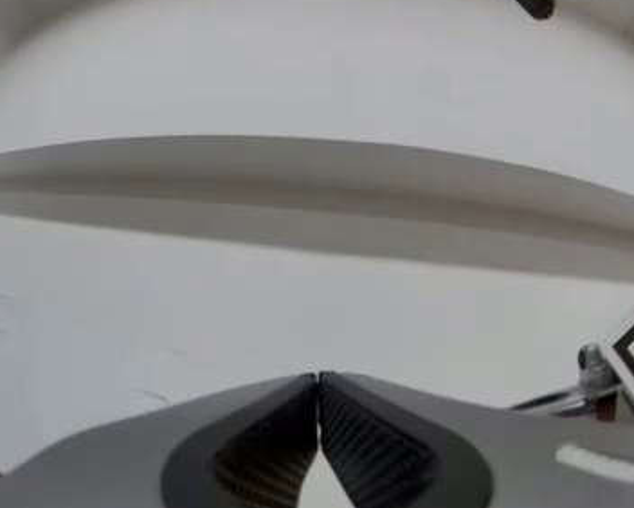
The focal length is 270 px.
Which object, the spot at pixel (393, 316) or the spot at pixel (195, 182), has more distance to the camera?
the spot at pixel (195, 182)
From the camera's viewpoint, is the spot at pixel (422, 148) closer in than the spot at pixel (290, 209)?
yes
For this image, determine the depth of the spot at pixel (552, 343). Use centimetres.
roughly 46.9 cm
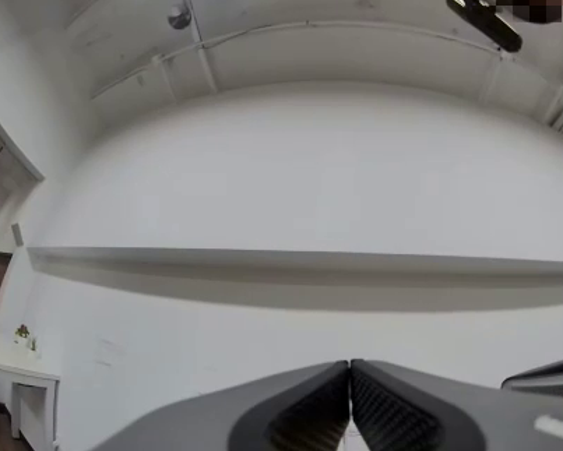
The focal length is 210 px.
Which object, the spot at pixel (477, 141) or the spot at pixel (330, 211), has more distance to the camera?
the spot at pixel (477, 141)
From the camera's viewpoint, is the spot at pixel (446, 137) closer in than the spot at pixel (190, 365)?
no
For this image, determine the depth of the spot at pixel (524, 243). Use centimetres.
roughly 45.7 cm
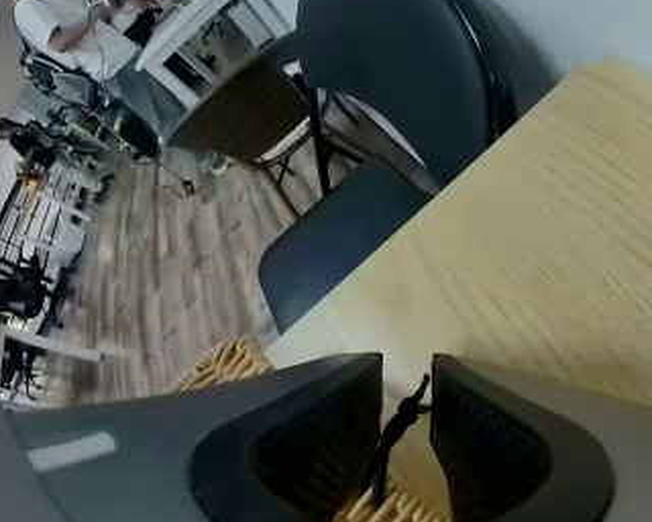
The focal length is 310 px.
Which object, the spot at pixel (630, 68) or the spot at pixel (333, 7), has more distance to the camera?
the spot at pixel (333, 7)
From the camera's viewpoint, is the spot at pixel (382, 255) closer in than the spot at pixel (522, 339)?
no
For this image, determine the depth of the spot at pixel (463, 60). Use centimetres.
roughly 15.5 cm
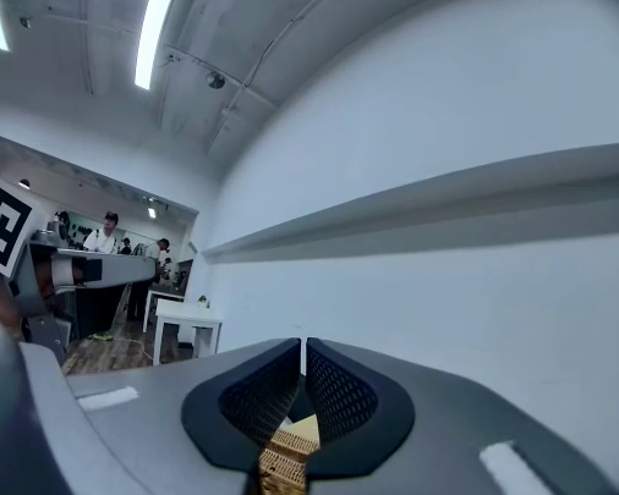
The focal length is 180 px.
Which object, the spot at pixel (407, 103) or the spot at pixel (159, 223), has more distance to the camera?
the spot at pixel (159, 223)
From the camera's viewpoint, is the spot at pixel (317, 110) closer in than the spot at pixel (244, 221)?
yes
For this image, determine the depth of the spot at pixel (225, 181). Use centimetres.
roughly 253.2 cm
